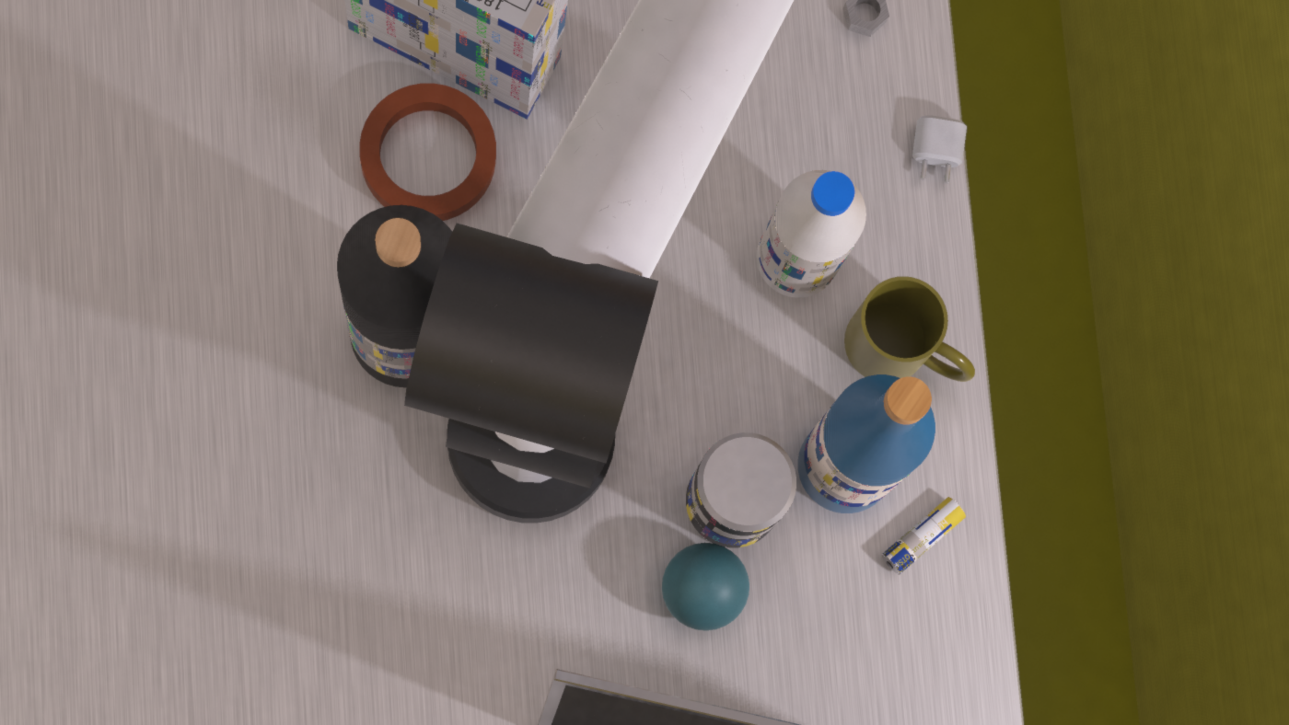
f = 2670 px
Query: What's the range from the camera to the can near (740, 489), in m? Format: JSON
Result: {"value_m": 1.97}
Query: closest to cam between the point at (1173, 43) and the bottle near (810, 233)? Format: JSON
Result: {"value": "bottle near (810, 233)"}
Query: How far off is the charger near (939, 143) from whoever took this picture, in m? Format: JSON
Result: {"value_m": 2.12}
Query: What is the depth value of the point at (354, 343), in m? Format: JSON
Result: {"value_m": 2.02}
